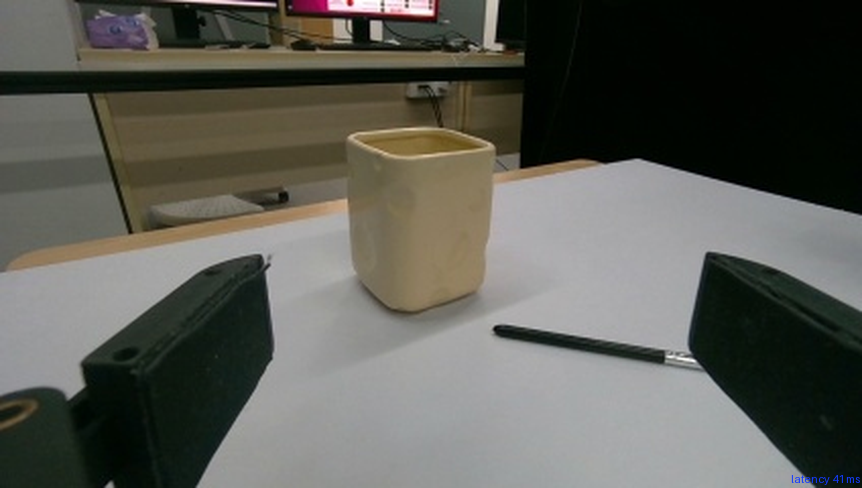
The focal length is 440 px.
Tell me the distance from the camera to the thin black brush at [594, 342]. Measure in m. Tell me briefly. Roughly 0.269 metres from the viewpoint.
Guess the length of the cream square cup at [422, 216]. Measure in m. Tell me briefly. It comes to about 0.136 metres.
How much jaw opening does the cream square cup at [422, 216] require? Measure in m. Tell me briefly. Maybe 0.097 metres.
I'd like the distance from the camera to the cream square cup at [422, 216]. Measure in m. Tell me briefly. Roughly 0.265 metres.
